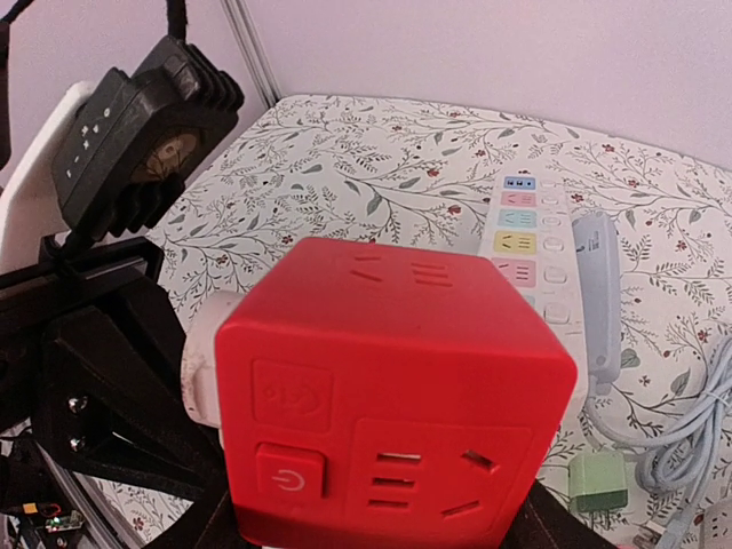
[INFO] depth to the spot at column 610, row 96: 43.2 cm.
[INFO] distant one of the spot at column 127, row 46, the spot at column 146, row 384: The spot at column 127, row 46.
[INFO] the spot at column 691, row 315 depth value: 29.1 cm.
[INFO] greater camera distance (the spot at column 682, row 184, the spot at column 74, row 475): The spot at column 682, row 184.
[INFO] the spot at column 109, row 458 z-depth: 10.3 cm.
